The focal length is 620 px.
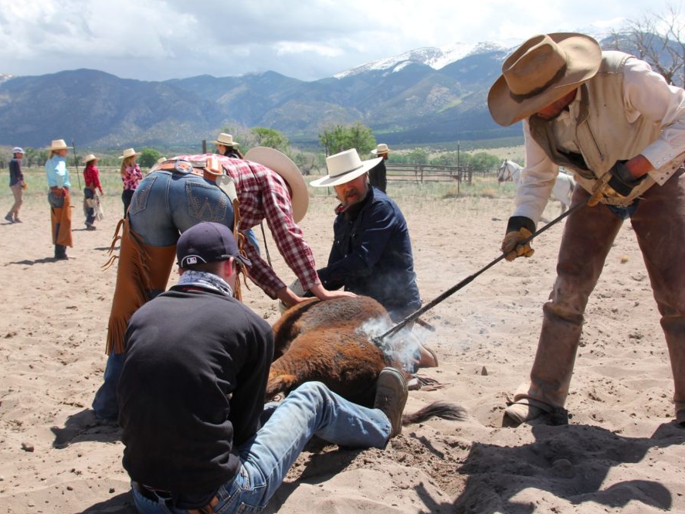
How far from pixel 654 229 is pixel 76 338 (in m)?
4.69

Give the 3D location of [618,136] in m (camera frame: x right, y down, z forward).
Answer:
(1.51, -0.66, 3.38)

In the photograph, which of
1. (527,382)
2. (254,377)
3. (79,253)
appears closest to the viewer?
(254,377)

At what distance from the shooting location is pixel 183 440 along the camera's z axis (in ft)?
7.25

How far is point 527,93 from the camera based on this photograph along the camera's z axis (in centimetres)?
327

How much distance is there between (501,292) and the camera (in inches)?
272

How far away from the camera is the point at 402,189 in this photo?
2790 centimetres

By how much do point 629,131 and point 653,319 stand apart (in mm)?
2885

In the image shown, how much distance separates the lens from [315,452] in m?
3.26

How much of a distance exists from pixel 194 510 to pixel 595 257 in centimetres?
262

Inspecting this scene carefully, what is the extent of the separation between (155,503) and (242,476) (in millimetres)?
335

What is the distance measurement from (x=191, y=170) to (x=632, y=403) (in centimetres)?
304

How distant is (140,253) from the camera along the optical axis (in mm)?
3657

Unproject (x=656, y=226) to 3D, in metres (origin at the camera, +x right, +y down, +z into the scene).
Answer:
(1.74, -0.17, 3.43)

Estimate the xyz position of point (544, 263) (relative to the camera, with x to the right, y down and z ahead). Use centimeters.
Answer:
(276, 9, 845)

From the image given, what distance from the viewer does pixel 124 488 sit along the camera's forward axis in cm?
290

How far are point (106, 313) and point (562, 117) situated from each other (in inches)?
197

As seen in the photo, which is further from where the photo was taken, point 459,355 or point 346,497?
point 459,355

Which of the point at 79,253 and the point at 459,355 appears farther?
the point at 79,253

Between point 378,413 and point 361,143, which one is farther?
point 361,143

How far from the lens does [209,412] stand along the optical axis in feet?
7.39

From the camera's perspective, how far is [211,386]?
2.22 m

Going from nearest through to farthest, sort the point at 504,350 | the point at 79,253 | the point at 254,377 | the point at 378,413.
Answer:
the point at 254,377 → the point at 378,413 → the point at 504,350 → the point at 79,253
